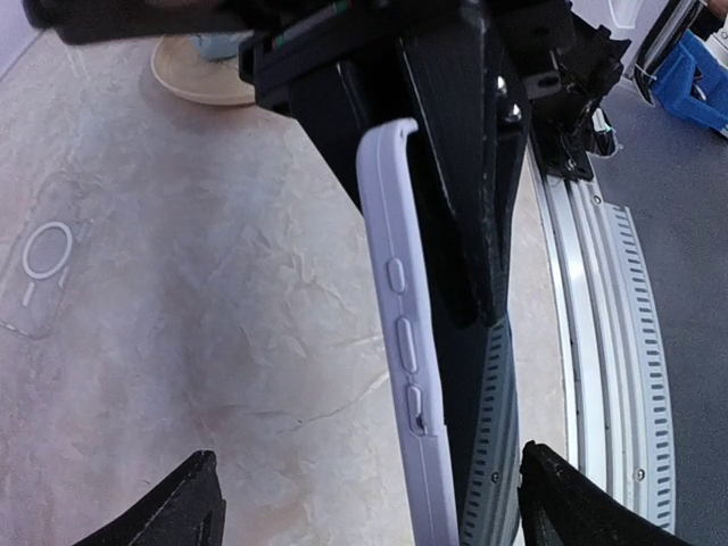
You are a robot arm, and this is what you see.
You're looking through the wrist camera. How would you move to aim straight at the lilac case at (400, 330)?
0.6 centimeters to the right, then 4.3 centimeters up.
What is the remaining forward travel for the fingers to reach the metal rail at (603, 342)?
18.5 centimeters.
The metal rail at (603, 342), left or right of the fingertips, and how much?
20.7 centimeters to the right.
